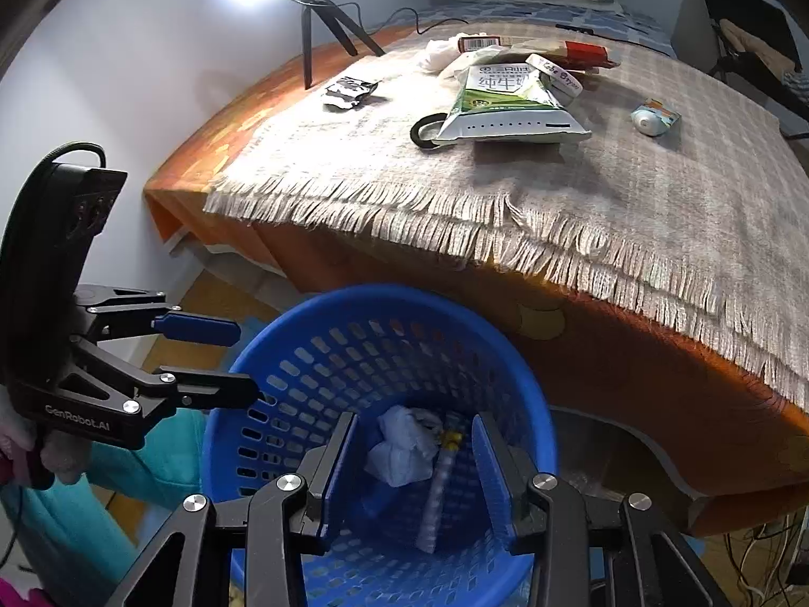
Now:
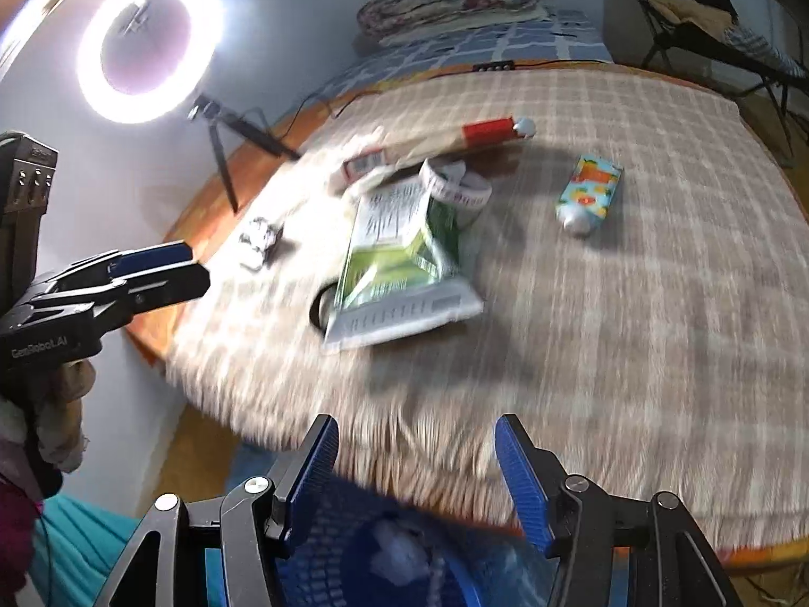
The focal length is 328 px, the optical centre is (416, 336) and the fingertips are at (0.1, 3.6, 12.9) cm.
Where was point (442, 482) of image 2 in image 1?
[548, 254]
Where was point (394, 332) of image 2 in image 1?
[511, 134]
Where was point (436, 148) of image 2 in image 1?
[543, 48]
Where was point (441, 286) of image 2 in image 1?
[557, 111]
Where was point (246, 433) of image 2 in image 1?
[314, 221]
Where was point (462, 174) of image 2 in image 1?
[562, 69]
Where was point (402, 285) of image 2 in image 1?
[520, 108]
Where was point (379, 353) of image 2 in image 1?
[482, 162]
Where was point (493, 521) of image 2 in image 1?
[597, 296]
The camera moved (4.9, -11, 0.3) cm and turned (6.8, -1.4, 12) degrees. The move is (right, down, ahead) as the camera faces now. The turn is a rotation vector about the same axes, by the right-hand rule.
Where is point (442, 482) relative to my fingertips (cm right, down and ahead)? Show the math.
Same point in image 1: (548, 254)
Lens distortion: too large to triangulate
Depth by eye ≈ 15.5 cm
Right of the camera ≈ 1.3 cm
Down from the camera ≈ 7.4 cm
Offset = (right, down, depth) − fingertips = (1.3, 7.4, 15.5) − (0.1, 3.6, 12.9) = (1.2, 3.8, 2.6) cm
Between the fingers? no
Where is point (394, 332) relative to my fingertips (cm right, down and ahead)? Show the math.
Same point in image 1: (511, 134)
Lens distortion: too large to triangulate
Depth by eye ≈ 17.5 cm
Right of the camera = (x − centre x) × depth / focal length = (394 − 416) × 17.5 / 328 = -1.2 cm
Down from the camera = (y − centre y) × depth / focal length = (332 − 336) × 17.5 / 328 = -0.2 cm
Offset = (right, down, depth) − fingertips = (-1.2, -0.2, 17.5) − (0.1, 3.6, 12.9) = (-1.3, -3.8, 4.6) cm
Between the fingers? no
